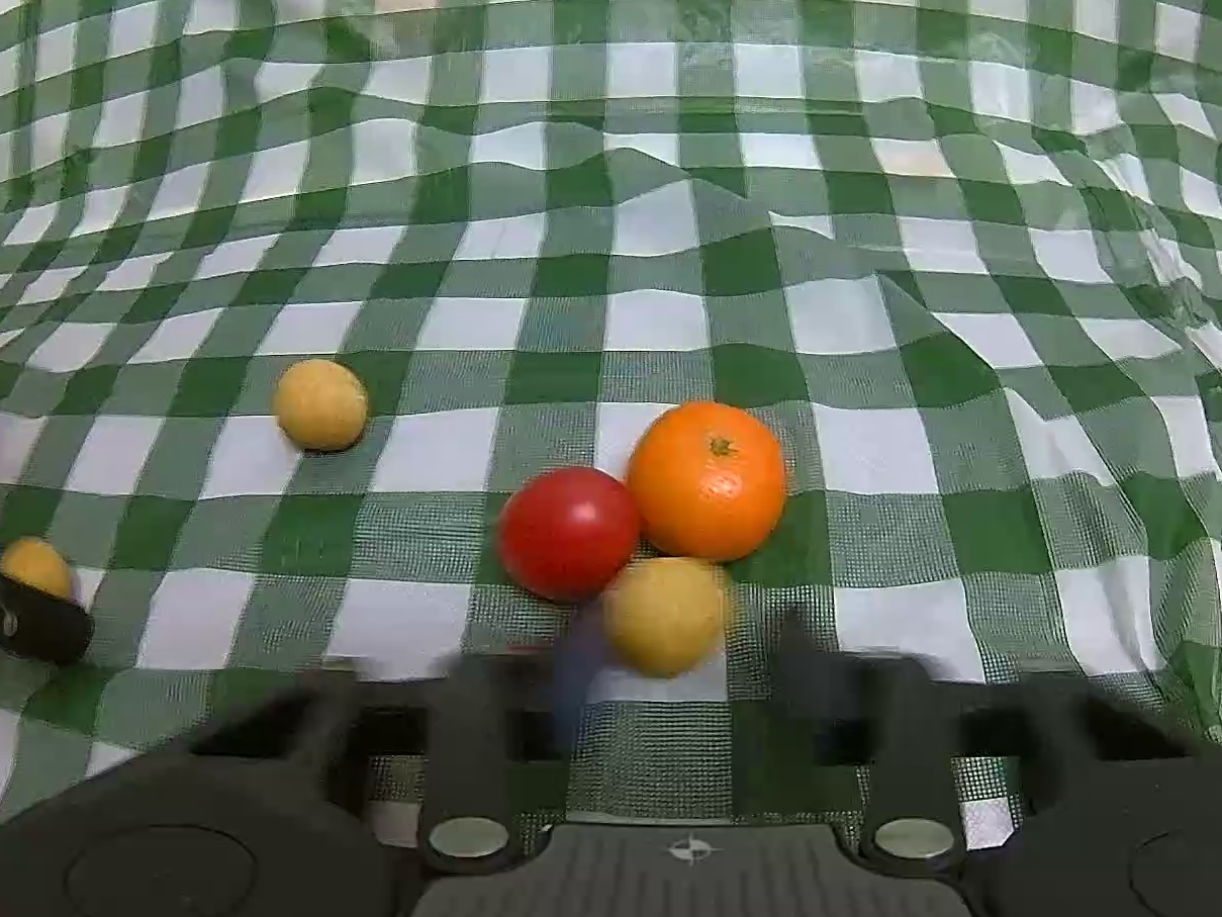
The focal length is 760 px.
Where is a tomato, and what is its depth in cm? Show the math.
Pixel: (568, 534)
Endpoints: (518, 585), (615, 479)
Span in pixels = sqrt((615 - 518)**2 + (585 - 479)**2) = 144 px
True span ~ 3.3 cm
Depth = focal length * true span / span in pixels = 760 * 3.3 / 144 = 17.4 cm
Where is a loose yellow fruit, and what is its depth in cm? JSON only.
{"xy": [321, 405], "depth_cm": 19.2}
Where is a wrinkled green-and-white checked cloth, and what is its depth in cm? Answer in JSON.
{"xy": [699, 167], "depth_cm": 30.6}
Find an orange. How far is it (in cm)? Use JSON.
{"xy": [708, 479], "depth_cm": 16.6}
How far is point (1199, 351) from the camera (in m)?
0.244
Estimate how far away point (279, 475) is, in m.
0.193
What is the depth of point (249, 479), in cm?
19.1
